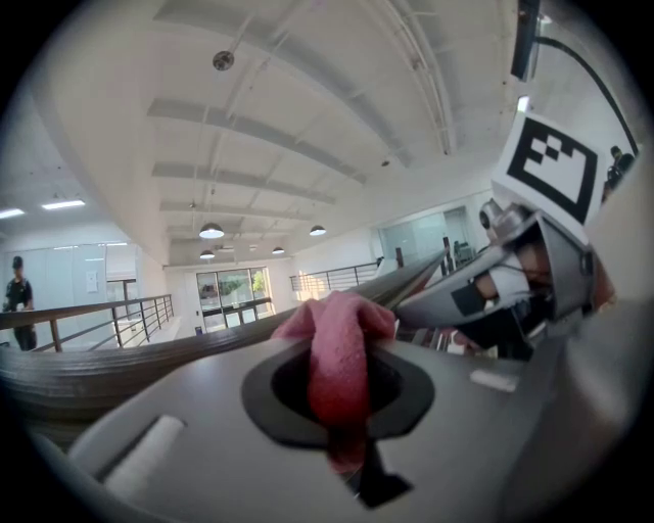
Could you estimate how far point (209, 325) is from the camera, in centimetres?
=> Its depth is about 541.9 centimetres.
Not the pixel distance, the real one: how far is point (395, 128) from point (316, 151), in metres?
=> Looks like 1.908 metres.
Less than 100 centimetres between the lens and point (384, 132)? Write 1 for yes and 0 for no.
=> 0
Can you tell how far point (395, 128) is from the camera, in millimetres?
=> It's 2654 millimetres away.
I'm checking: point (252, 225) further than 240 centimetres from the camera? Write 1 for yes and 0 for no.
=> 1
